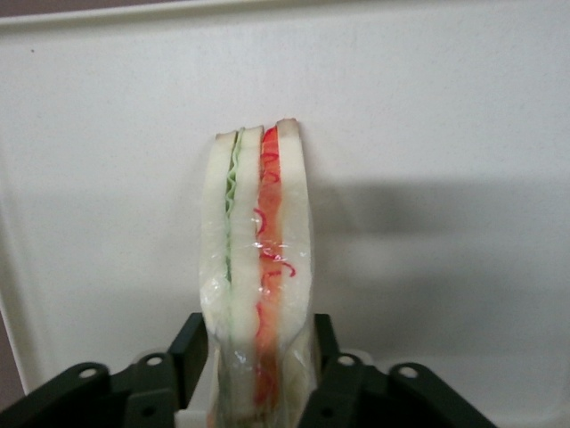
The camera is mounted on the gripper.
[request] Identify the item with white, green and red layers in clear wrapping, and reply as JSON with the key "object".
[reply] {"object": "sandwich"}
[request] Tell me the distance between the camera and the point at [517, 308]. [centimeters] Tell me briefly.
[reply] Estimated at 20.9cm.
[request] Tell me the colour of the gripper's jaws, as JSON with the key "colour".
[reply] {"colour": "black"}
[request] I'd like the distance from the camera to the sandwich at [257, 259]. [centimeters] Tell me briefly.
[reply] Depth: 14.5cm.
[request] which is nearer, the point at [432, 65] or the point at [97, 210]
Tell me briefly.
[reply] The nearer one is the point at [432, 65].
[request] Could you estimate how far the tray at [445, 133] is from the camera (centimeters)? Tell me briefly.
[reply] Roughly 18.7cm.
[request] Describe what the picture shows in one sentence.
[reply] A wrapped sandwich with green and red fillings stands between the black jaws of a gripper, over a white tray.
